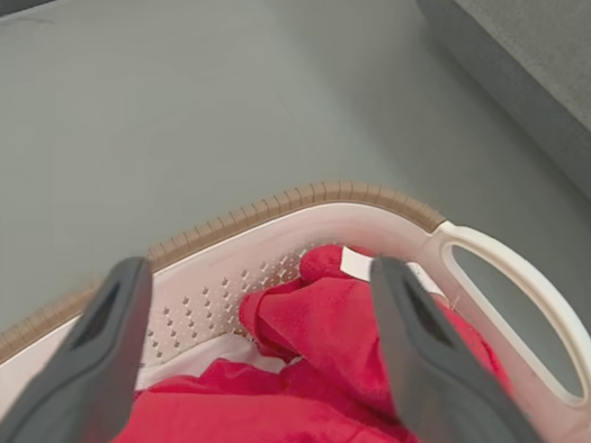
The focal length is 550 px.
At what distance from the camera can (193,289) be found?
34.1 centimetres

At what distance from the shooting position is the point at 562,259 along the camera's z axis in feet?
1.684

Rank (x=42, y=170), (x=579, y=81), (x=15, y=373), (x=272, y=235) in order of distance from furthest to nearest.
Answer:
(x=42, y=170) → (x=579, y=81) → (x=272, y=235) → (x=15, y=373)

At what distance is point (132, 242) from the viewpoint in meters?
0.487

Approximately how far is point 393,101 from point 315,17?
0.151m

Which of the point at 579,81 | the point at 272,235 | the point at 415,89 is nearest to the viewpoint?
the point at 272,235

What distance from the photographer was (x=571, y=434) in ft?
0.855

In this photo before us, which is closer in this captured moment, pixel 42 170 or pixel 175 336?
pixel 175 336

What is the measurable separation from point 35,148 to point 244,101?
0.706ft

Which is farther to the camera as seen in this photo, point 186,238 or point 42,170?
point 42,170

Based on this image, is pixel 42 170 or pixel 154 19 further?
pixel 154 19

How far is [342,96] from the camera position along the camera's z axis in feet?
1.960

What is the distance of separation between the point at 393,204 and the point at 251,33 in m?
0.406

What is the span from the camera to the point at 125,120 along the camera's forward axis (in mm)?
556

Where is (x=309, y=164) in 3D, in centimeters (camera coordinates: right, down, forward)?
(1.3, -5.6, 54.9)

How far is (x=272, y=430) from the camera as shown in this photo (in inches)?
10.32

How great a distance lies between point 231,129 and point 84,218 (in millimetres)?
170

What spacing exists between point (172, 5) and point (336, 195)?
1.455 ft

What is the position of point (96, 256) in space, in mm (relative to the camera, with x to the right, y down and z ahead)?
(-176, 31, 477)

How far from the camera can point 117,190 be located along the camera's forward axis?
51.3 centimetres

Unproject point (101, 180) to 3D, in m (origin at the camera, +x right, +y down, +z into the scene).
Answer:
(-0.184, -0.039, 0.517)

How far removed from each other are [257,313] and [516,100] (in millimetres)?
283

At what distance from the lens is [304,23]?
2.135ft
